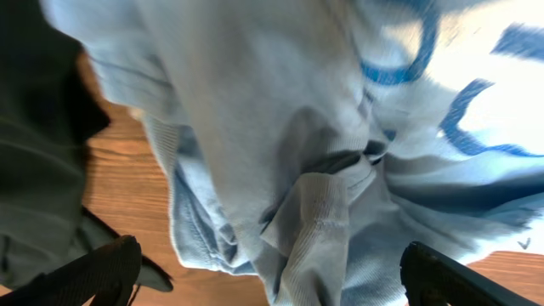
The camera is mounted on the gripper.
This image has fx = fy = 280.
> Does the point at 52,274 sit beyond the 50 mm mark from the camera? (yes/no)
yes
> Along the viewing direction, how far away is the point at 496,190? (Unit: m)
0.127 m, roughly.
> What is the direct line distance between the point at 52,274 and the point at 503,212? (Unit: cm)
17.4 cm
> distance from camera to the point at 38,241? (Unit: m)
Close to 0.202 m.
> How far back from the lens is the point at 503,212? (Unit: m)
Its depth is about 0.129 m.
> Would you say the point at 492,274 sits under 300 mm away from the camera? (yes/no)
yes
